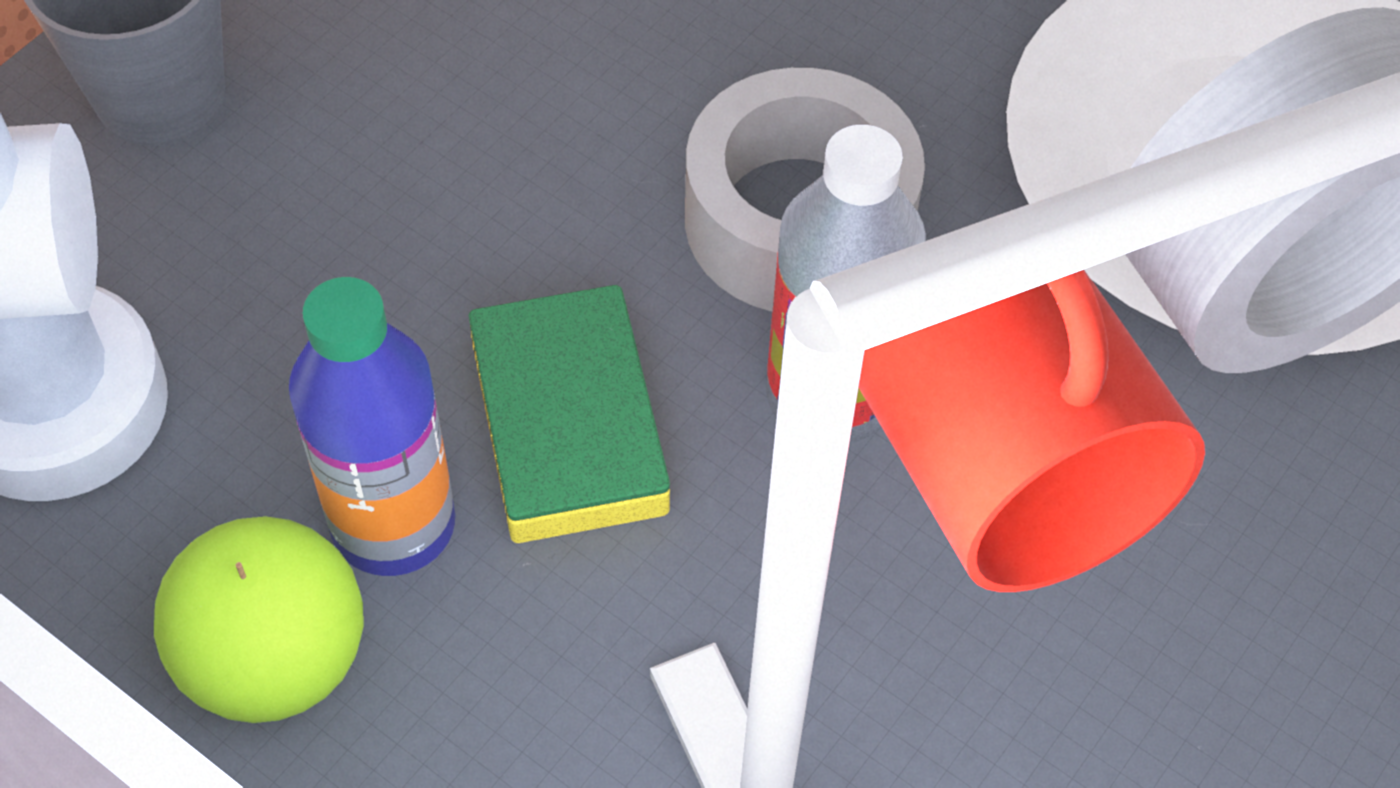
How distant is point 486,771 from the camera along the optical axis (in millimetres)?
834

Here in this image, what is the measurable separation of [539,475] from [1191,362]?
12.34 inches

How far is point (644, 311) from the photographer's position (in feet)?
3.137

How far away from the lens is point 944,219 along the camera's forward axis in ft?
3.242

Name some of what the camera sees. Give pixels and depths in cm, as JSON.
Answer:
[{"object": "mug", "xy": [1026, 416], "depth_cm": 54.9}]

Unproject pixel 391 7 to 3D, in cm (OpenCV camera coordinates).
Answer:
(-16.2, -20.3, 105.4)

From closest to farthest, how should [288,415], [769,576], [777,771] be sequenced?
1. [769,576]
2. [777,771]
3. [288,415]

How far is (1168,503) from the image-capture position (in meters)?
0.593

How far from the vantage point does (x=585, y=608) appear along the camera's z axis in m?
0.874

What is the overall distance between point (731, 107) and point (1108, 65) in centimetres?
20.8

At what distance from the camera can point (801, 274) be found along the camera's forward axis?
0.821 metres

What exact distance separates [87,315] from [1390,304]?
0.535 m

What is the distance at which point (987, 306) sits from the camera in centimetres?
56.8

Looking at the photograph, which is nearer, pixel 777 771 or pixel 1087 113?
pixel 777 771

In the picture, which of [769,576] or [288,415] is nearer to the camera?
[769,576]

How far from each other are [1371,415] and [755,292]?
0.292 meters

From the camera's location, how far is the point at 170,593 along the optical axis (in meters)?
0.801

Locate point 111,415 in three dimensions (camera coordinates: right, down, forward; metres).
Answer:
(-0.258, 0.009, 0.880)
